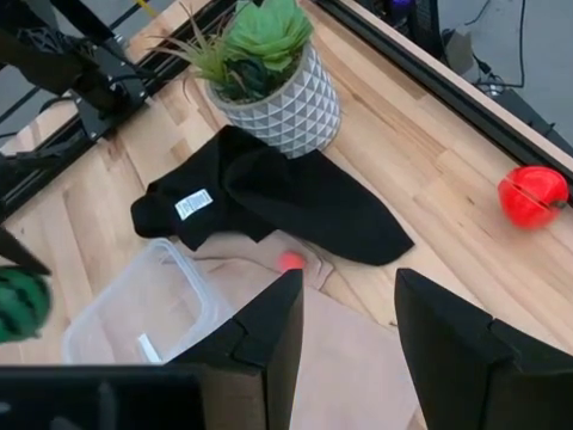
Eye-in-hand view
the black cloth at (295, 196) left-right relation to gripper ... left
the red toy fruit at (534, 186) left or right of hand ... right
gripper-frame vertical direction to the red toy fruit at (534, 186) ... down
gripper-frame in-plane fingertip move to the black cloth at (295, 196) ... 0.040 metres left, then 0.086 metres down
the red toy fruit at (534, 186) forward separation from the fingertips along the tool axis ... 0.251 metres
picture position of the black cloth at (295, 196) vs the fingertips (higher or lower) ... higher
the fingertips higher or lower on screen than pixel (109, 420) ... higher
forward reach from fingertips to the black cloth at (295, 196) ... 0.350 metres
